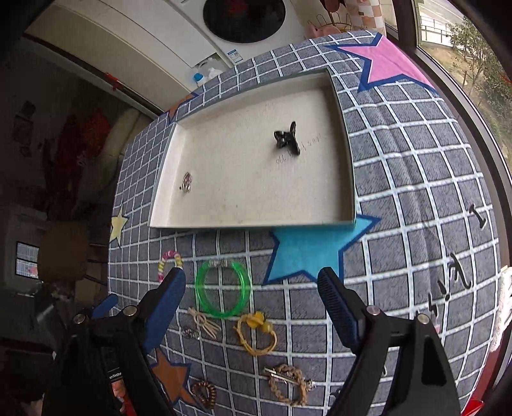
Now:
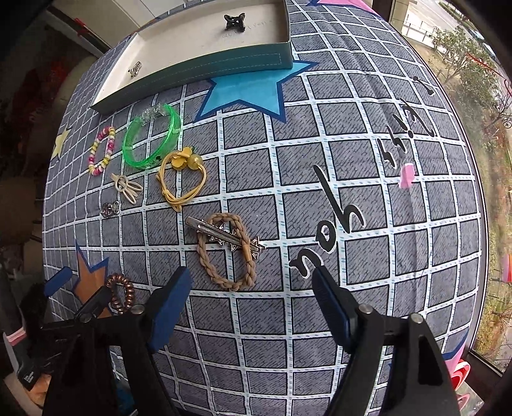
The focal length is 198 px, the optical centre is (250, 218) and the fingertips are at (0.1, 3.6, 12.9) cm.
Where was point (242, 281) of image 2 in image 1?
[298, 402]
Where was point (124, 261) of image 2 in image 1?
[207, 371]
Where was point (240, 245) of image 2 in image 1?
[299, 385]
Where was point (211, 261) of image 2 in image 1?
[278, 388]
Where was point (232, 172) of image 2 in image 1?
[297, 338]
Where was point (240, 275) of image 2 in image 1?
[297, 398]
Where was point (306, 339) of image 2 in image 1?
out of view
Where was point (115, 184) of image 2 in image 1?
[193, 317]
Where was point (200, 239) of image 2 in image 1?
[271, 378]
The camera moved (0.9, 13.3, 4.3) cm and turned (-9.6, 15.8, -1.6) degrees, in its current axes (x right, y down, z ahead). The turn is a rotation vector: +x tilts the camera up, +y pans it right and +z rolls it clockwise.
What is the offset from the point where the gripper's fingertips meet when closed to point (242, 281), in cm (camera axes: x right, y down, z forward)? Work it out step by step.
Same point in image 1: (298, 402)
Lens distortion: too large to triangulate
Depth by eye ~ 14.1 cm
Right of the camera = (x - centre x) * depth / focal length = (242 - 250) * 14.1 / 198 = -0.6 cm
Down from the camera = (y - centre y) * depth / focal length = (281 - 218) * 14.1 / 198 = 4.5 cm
From the fingertips = (right, down, depth) - fingertips = (-0.6, 4.5, 14.1) - (0.1, 3.6, 12.9) = (-0.7, 0.9, 1.2) cm
Would the fingertips close on that exact spot? maybe
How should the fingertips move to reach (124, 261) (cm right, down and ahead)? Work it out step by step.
Same point in image 1: (207, 371)
Lens distortion: too large to triangulate
Depth by eye ~ 18.0 cm
Right of the camera ~ -13.7 cm
Down from the camera ~ 4.7 cm
From the fingertips = (right, down, depth) - fingertips = (-13.7, 4.7, 18.0) - (0.1, 3.6, 12.9) = (-13.8, 1.1, 5.1) cm
Would the fingertips close on that exact spot? no
